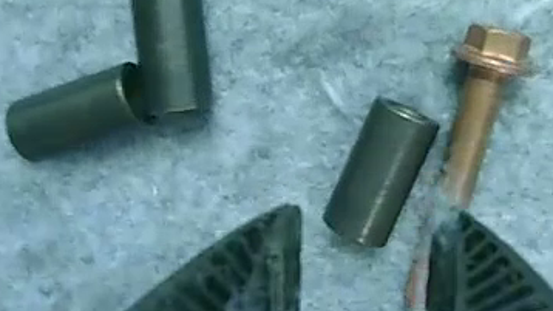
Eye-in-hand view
Which side of the photo is the copper bolt located at <484, 107> not on, left or right?
Answer: left
From the point of view of a person staring straight into this camera, is the copper bolt located at <484, 107> toward their left or right?
Answer: left
